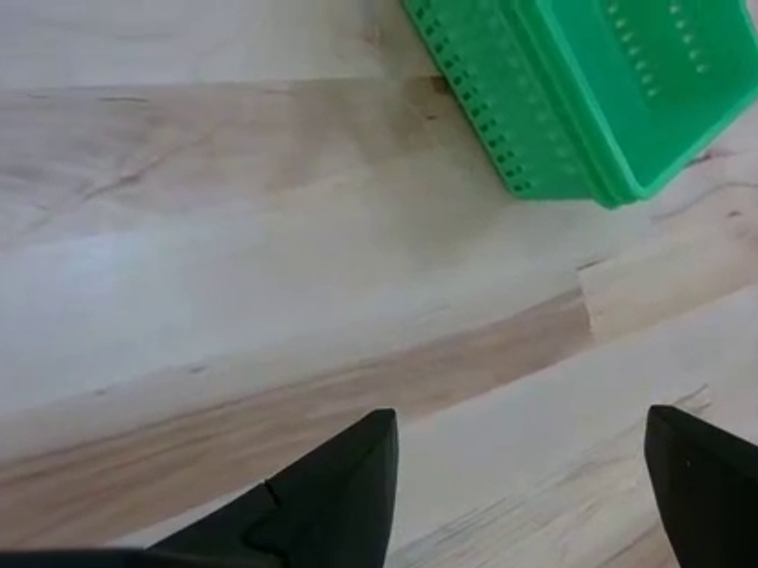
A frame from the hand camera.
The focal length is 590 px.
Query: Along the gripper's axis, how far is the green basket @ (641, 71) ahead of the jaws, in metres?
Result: about 0.207m
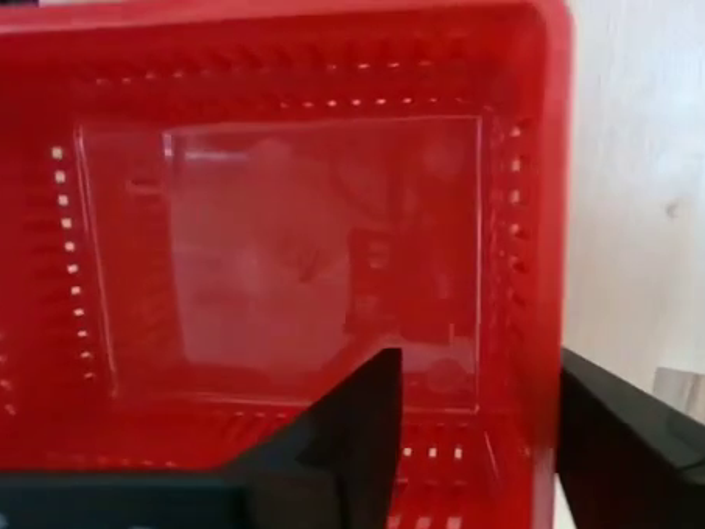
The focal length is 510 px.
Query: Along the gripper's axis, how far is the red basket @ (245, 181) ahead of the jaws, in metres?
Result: about 0.080m
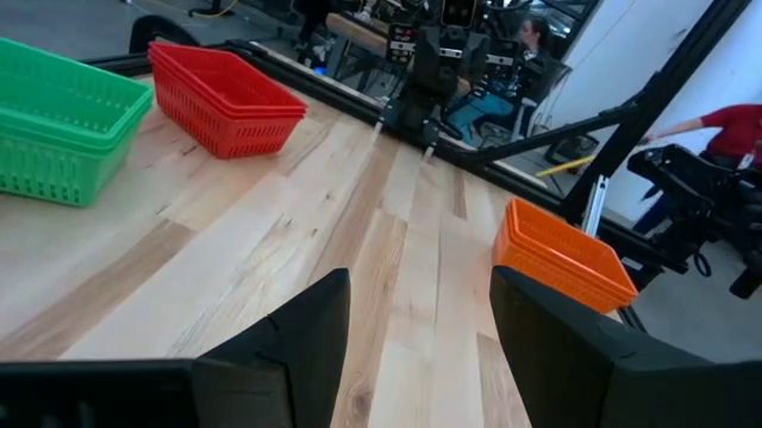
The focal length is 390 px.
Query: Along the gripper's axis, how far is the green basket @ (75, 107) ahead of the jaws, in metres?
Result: about 0.247m
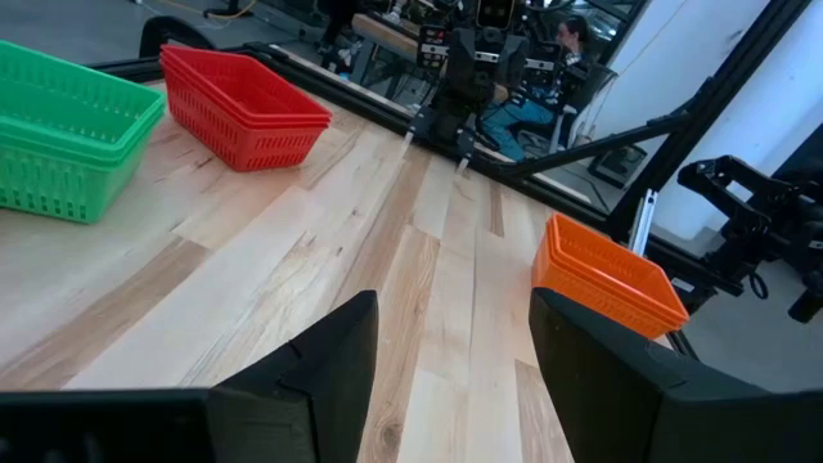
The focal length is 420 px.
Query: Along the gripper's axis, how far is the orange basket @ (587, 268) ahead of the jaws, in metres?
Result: about 0.299m
